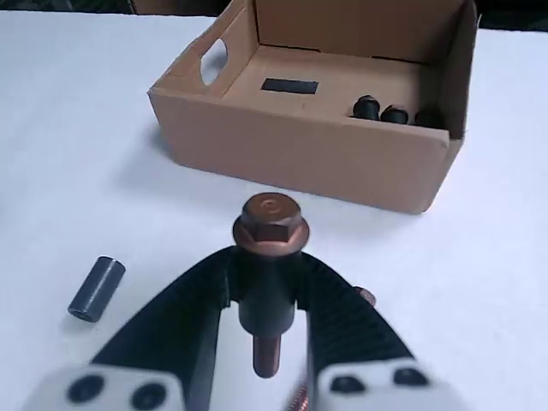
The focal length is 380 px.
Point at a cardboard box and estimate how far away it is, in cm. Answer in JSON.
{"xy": [402, 51], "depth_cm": 35.2}
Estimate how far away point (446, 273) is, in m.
0.221
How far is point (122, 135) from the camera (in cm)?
32.6
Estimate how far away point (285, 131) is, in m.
0.229
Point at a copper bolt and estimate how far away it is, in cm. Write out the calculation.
Position in the image: (271, 227)
Opposite edges: (271, 193), (271, 256)
Size in the image = 256 − 193 = 63 px
Real size ≈ 1.9 cm
Depth = focal length × real size ÷ size in the image = 380 × 1.9 ÷ 63 = 11.5 cm
